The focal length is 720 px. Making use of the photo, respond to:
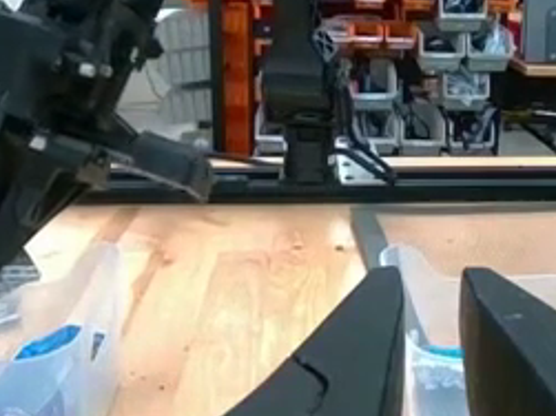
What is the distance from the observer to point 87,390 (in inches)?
15.13

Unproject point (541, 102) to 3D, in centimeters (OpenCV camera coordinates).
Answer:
(98.3, -39.3, 256.4)

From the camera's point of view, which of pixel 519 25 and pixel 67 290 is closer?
pixel 67 290

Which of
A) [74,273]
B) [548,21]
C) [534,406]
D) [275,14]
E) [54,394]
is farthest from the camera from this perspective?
[548,21]

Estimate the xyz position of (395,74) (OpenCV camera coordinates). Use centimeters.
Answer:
(41.0, -46.6, 243.9)

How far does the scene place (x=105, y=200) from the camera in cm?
78.5

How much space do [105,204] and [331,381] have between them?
0.737m

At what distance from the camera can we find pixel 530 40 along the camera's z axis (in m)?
2.195

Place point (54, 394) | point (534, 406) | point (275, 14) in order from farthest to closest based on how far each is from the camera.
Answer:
point (275, 14) > point (54, 394) > point (534, 406)

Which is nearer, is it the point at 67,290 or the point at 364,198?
the point at 67,290

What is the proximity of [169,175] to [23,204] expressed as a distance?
0.078 metres

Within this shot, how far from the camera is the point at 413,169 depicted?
82.9cm

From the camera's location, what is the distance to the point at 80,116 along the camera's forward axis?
378 millimetres

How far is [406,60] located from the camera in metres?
2.472

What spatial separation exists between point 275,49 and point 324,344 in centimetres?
64.5

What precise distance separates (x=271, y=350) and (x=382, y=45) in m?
2.073

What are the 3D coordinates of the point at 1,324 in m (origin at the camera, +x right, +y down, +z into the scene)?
(-0.174, 0.073, 0.483)

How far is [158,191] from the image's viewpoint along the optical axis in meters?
0.779

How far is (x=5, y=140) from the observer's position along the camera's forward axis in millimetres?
363

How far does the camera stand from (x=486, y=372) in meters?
0.086

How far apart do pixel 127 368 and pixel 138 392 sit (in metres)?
0.032

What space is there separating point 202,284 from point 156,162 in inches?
9.36
